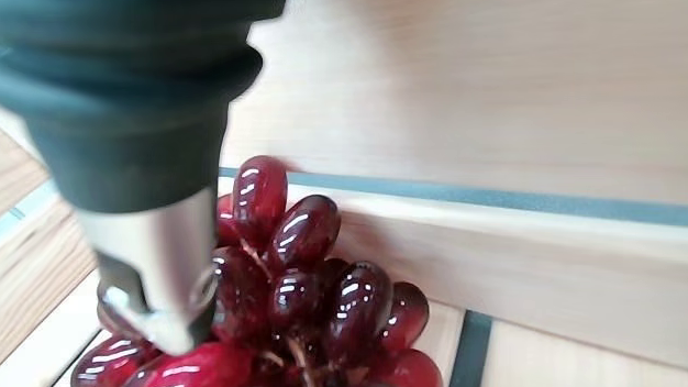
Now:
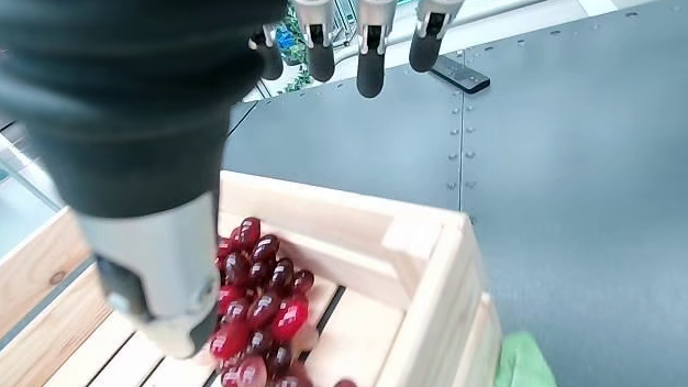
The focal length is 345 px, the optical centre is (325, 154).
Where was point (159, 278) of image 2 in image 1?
on the gripper
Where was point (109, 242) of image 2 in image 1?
on the gripper
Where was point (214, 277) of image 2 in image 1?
on the gripper
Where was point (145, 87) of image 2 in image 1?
on the gripper
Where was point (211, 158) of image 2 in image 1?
on the gripper
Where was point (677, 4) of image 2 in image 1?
out of view
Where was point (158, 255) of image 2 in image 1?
on the gripper
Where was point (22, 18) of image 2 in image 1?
on the gripper
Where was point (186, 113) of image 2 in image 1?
on the gripper
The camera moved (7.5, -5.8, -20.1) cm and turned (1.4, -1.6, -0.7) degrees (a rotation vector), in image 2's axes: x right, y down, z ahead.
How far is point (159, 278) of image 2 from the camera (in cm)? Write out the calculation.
In image 1: it moves with the camera, so can't triangulate
Depth: about 6.7 cm
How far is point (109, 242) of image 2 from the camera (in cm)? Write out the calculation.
In image 1: it moves with the camera, so can't triangulate
Depth: about 6.2 cm
